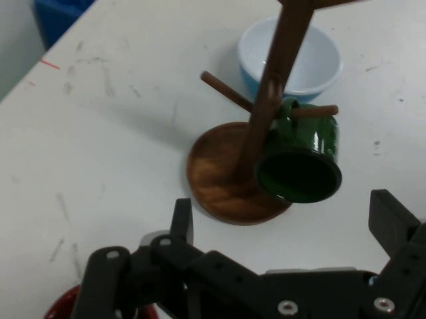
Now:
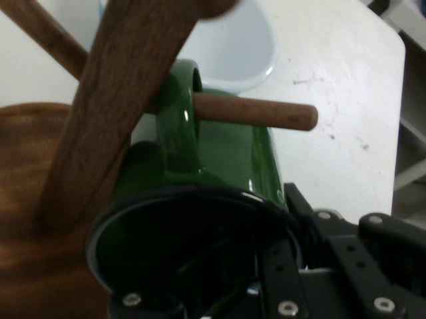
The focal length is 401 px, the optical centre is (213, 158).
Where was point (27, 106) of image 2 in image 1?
[217, 126]
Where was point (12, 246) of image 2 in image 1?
[227, 186]
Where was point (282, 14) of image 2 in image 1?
[351, 24]
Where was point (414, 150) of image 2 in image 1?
out of view
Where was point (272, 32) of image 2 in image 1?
[336, 49]
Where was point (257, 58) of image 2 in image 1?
[329, 68]
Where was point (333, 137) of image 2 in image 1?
[401, 100]
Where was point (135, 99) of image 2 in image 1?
[268, 114]
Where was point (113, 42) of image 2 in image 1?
[259, 99]
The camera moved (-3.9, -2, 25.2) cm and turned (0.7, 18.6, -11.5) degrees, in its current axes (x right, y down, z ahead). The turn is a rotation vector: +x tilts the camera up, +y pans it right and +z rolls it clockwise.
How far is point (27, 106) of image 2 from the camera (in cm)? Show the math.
In image 1: (217, 126)
Lens distortion: small
Corrected for the turn = (217, 126) rotated by (-0.7, -18.6, 11.5) degrees = (90, 117)
Disparity in x = 90 - 27 = 63 px
Pixels from centre = 90 - 213 = -123 px
Depth = (focal length * move right - pixels from centre * move ahead) / disparity = (401 * (-3.9) - (-123) * 25.2) / 63 = (-1563.9 - (-3099.6)) / 63 = 1535.7 / 63 = 24.4 cm
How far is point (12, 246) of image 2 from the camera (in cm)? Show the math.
In image 1: (227, 186)
Lens distortion: small
Corrected for the turn = (227, 186) rotated by (-0.7, -18.6, 11.5) degrees = (87, 181)
Disparity in x = 87 - 12 = 75 px
Pixels from centre = 87 - 213 = -126 px
Depth = (focal length * move right - pixels from centre * move ahead) / disparity = (401 * (-3.9) - (-126) * 25.2) / 75 = (-1563.9 - (-3175.2)) / 75 = 1611.3 / 75 = 21.5 cm
